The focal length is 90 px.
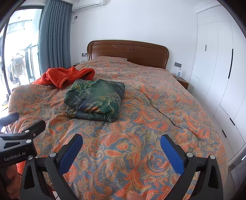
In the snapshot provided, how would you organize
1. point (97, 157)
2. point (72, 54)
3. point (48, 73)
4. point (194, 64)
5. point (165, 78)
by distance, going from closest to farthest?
point (97, 157)
point (48, 73)
point (165, 78)
point (194, 64)
point (72, 54)

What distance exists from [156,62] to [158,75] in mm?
713

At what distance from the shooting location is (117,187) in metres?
0.202

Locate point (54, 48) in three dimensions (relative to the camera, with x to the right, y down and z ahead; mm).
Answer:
(-1546, -1355, 1479)

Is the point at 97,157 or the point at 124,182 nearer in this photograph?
the point at 124,182

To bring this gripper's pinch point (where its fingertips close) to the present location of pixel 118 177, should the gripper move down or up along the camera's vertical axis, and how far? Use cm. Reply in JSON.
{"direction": "down", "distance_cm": 17.5}

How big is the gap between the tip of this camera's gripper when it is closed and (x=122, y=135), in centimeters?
24.0

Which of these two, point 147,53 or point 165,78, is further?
point 147,53

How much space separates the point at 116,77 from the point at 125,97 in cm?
49.8

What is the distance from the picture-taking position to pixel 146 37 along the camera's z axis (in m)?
1.580

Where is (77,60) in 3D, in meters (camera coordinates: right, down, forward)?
(-1.202, -1.284, 2.201)

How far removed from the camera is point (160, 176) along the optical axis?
224mm

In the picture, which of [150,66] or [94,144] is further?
[150,66]

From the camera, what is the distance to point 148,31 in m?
1.498

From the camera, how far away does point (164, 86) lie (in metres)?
0.816

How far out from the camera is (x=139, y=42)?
161.6 centimetres

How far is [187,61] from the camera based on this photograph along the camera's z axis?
1621 mm

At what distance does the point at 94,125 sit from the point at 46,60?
212.4 cm

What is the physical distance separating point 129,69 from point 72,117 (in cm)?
121.5

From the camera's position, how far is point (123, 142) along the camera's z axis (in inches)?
13.00

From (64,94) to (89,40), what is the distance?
203.1 cm

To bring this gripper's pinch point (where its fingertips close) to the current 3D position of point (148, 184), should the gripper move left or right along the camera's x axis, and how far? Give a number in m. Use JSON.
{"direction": "right", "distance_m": 0.084}

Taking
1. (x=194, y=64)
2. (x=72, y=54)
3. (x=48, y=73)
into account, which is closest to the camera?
(x=48, y=73)

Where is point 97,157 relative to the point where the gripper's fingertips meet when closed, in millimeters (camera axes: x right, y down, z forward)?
(-78, 131, 143)

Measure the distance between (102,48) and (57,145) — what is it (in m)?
2.112

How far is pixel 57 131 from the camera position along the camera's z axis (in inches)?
13.26

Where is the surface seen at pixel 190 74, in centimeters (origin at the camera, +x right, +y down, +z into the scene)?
(171.5, -79.4, 176.6)
